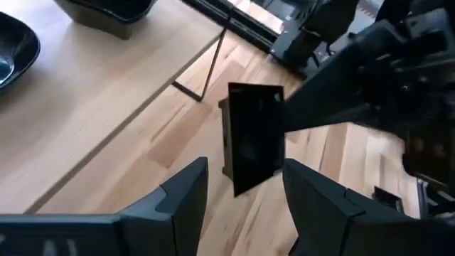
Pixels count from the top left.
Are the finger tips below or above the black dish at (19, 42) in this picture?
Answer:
below
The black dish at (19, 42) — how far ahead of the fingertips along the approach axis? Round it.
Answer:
9 centimeters
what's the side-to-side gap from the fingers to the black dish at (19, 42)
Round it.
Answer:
left by 17 centimeters
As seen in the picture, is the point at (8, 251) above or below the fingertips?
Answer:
below
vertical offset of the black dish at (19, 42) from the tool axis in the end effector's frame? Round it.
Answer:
up by 6 centimeters
